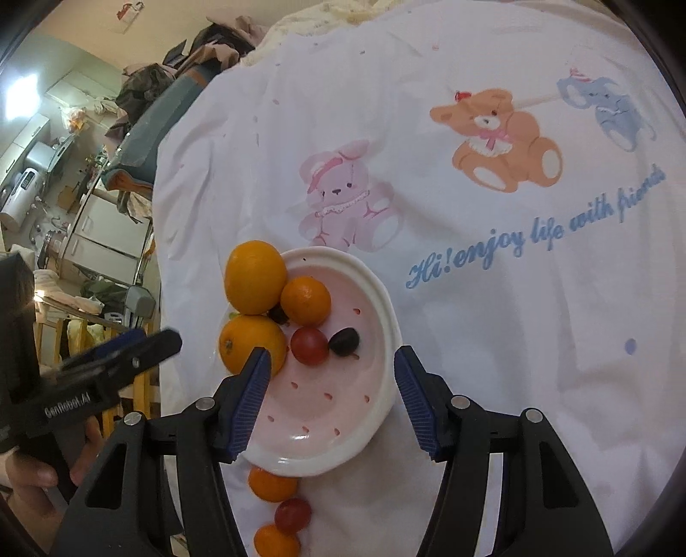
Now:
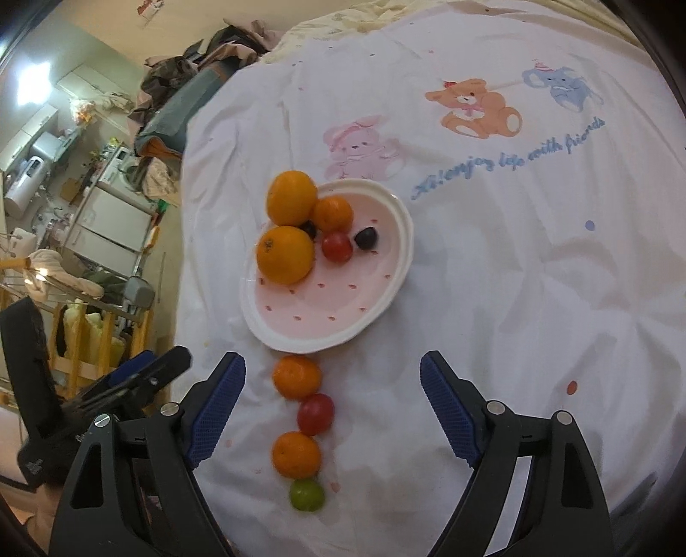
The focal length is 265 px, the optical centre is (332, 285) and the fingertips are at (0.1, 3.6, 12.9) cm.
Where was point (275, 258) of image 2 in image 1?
[237, 361]
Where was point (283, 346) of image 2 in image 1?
[254, 458]
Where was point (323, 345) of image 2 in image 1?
[296, 471]
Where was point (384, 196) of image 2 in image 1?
[369, 284]
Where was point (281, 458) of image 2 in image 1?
[262, 548]
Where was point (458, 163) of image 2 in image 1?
[475, 237]
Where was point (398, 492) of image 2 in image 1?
out of view
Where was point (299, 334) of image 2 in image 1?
[272, 444]
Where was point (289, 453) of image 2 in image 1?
[269, 545]
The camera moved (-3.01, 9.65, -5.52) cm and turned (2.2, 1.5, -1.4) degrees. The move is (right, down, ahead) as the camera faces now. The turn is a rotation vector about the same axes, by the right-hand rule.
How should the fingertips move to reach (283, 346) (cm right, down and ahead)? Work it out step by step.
Match in image 1: (254, 458)
Lens distortion: too large to triangulate
Estimated depth ≈ 23.0 cm
Right of the camera ≈ -4.4 cm
Down from the camera ≈ 5.5 cm
Offset = (right, down, depth) - fingertips = (-4.4, 5.5, 23.0) - (0.1, 3.6, 12.9) = (-4.5, 1.9, 10.1) cm
Is that point where the fingertips would close? no
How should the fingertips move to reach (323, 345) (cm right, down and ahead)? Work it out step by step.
Match in image 1: (296, 471)
Lens distortion: too large to triangulate
Estimated depth ≈ 21.3 cm
Right of the camera ≈ -0.7 cm
Down from the camera ≈ 5.0 cm
Offset = (right, down, depth) - fingertips = (-0.7, 5.0, 21.3) - (0.1, 3.6, 12.9) = (-0.8, 1.4, 8.4) cm
Is that point where the fingertips would close? no
